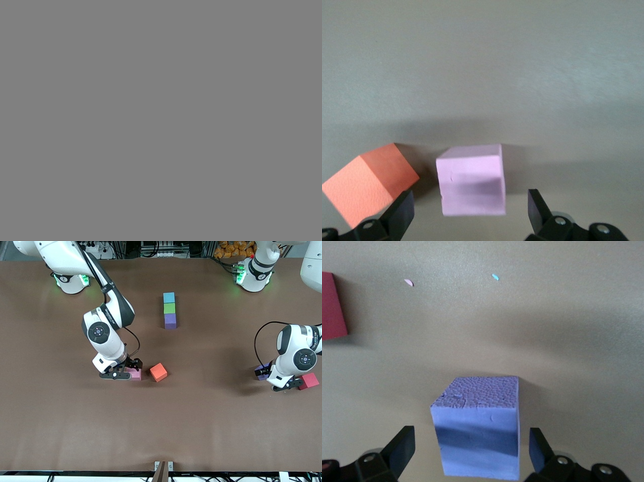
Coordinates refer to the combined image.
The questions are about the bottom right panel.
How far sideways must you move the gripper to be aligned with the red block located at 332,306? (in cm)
Something like 13.2 centimeters to the left.
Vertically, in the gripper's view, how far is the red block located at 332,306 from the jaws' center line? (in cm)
11.4 centimeters up in the tool frame.
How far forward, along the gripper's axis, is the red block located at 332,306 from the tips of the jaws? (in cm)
That'd be 2.7 centimeters.
